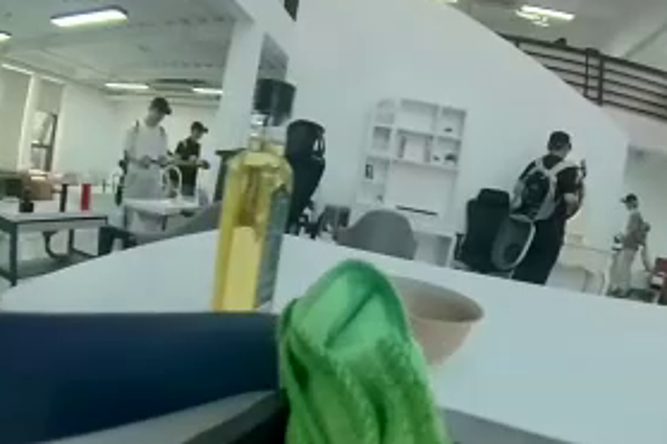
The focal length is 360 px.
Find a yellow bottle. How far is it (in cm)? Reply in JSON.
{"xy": [256, 194], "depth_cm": 27.0}
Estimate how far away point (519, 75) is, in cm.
331.4
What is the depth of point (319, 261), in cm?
62.0
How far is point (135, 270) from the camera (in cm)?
38.2
